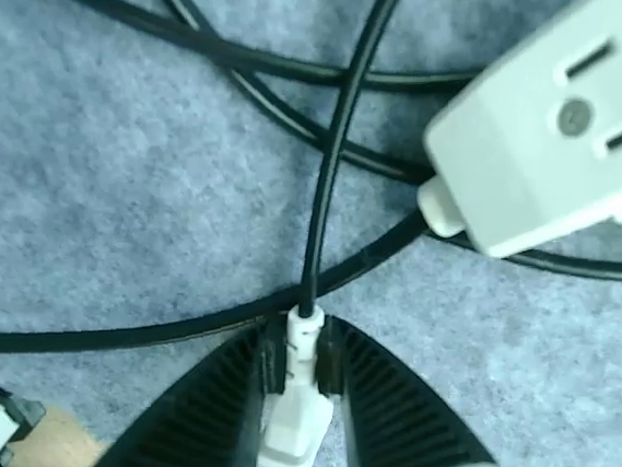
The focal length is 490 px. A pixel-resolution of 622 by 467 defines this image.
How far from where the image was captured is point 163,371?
137mm

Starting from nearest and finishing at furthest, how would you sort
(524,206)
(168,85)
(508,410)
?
(524,206)
(168,85)
(508,410)

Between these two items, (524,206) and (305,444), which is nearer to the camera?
(524,206)

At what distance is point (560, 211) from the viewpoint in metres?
0.076

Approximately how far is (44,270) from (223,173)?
0.055 m

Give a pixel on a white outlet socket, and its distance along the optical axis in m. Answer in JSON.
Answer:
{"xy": [562, 120], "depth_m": 0.073}

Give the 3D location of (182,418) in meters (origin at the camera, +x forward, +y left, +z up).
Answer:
(0.091, 0.023, -0.034)

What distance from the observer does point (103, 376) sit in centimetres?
14.1

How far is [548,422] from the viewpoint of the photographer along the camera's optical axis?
0.131m

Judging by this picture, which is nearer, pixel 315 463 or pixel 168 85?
pixel 168 85

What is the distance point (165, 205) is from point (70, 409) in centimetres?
7.5

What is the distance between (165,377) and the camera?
0.454ft

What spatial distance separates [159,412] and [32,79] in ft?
0.237

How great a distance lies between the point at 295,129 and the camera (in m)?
0.101

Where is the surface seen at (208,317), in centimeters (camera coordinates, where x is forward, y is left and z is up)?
(12.7, 2.6, -2.1)

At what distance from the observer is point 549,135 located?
75 millimetres

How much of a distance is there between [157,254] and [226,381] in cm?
3.8

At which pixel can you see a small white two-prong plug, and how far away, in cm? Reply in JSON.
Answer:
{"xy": [294, 421], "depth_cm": 11.7}

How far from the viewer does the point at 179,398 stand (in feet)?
0.313
